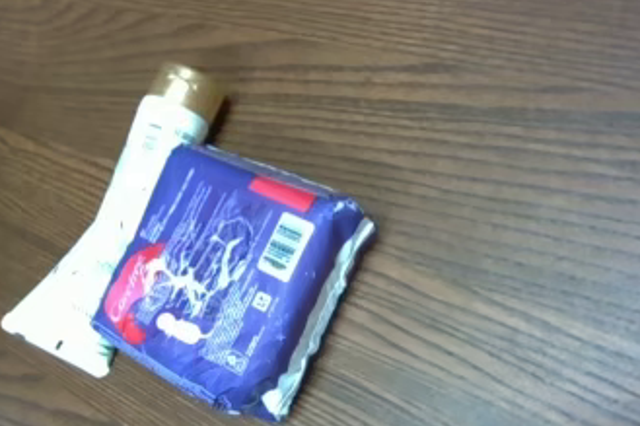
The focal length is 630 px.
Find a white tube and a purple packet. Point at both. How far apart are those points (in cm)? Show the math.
White tube: at (51, 318), depth ≈ 41.4 cm
Purple packet: at (228, 281), depth ≈ 33.8 cm
Offset across the image ≈ 12.0 cm
Depth offset = 41.4 − 33.8 = 7.6 cm
Distance = √(offset across the image² + depth offset²) = √(12.0² + 7.6²) = 14.2 cm
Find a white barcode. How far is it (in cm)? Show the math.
Location: (288, 240)
Opposite edges: (271, 275), (300, 218)
Apparent span = √((300 − 271)² + (275 − 218)²) = 64 px
True span ≈ 3.3 cm
Depth = focal length × true span ÷ apparent span = 630 × 3.3 ÷ 64 = 32.5 cm
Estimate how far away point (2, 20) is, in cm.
57.9
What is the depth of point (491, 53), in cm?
36.0
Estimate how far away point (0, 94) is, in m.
0.556
